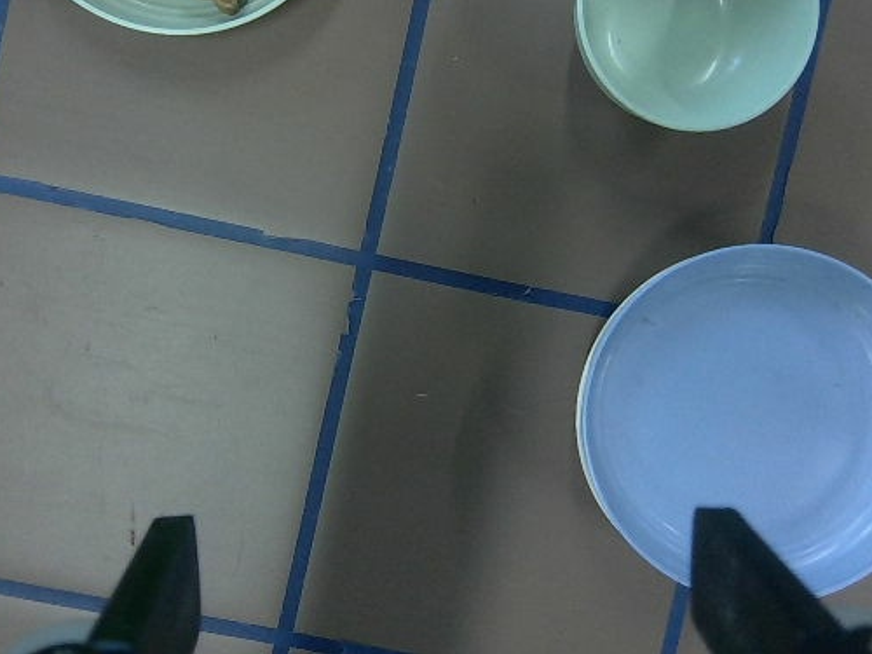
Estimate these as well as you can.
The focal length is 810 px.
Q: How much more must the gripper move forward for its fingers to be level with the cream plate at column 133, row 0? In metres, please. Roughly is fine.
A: Approximately 0.33 m.
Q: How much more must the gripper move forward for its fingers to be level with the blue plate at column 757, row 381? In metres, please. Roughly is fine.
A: Approximately 0.33 m.
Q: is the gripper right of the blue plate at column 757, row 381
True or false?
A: False.
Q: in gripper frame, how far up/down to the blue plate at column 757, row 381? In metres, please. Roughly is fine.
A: 0.07 m down.
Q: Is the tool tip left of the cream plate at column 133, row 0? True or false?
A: False.
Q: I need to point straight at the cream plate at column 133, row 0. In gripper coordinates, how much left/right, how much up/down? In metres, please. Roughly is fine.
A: 0.15 m to the left, 0.16 m up.
